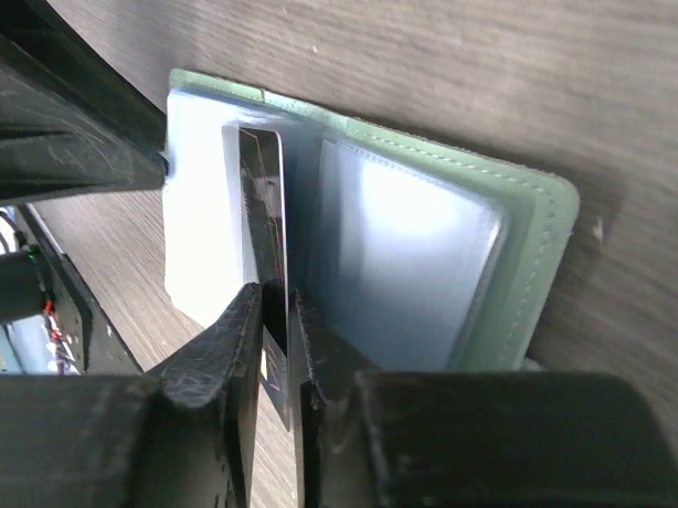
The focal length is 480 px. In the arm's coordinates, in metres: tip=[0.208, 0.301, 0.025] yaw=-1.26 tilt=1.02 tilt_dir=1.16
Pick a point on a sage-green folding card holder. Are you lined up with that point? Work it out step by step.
Sage-green folding card holder: at (537, 198)
Spot straight below the gripper: (274, 298)
Error right in the picture ≈ 0.069 m
Error up in the picture ≈ 0.040 m
Picture right, in the arm's axes = (cos(yaw), sin(yaw)) = (cos(-1.26), sin(-1.26)) = (0.306, -0.952)
Picture up, in the arm's axes = (-sin(yaw), cos(yaw)) = (0.952, 0.306)
Move = error right · picture right + error up · picture up = 0.069 · (0.306, -0.952) + 0.040 · (0.952, 0.306) = (0.059, -0.053) m
Goal = tip + move = (0.208, 0.301) + (0.059, -0.053) = (0.267, 0.248) m
Length of the move = √(0.059² + (-0.053)²) = 0.079 m
Lined up (within 0.02 m)? 0.079 ≥ 0.02, so no
